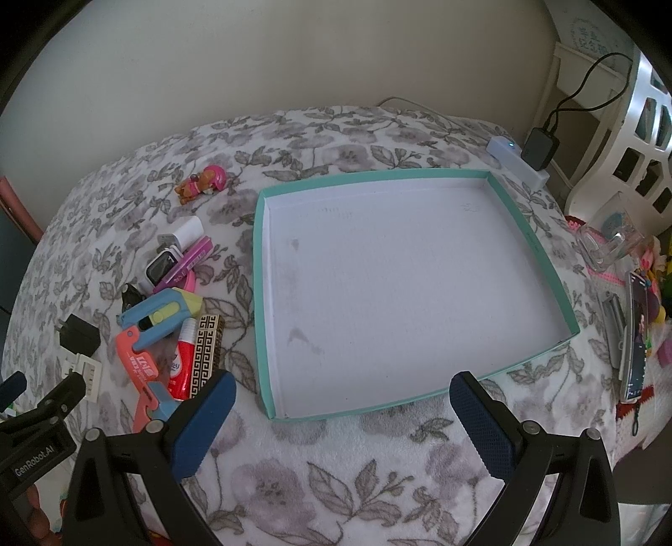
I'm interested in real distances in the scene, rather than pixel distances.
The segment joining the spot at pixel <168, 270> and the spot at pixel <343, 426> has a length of 225mm.
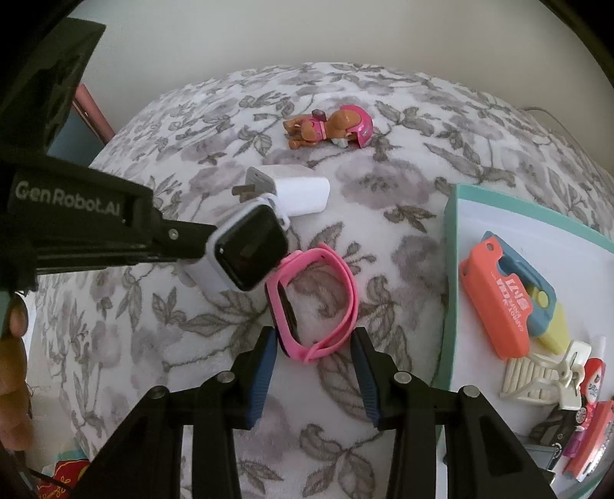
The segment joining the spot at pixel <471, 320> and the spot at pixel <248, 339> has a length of 135mm.
